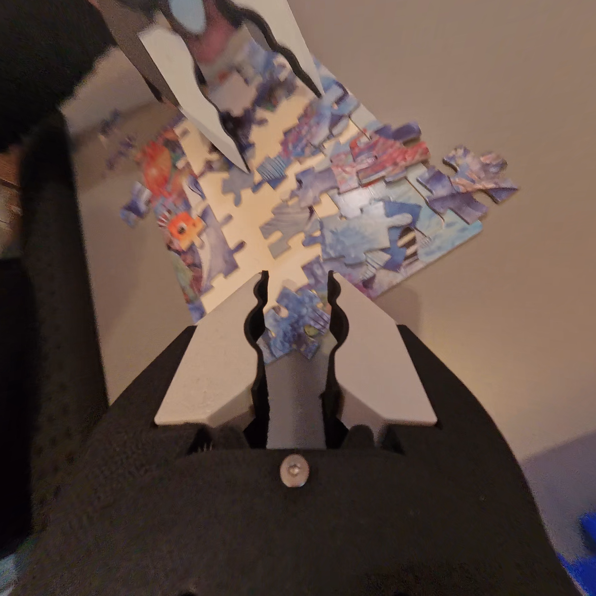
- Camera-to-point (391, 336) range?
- 9 cm or so.
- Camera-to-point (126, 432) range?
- 6 cm or so.
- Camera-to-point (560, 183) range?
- 14 cm or so.
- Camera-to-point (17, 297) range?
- 28 cm or so.
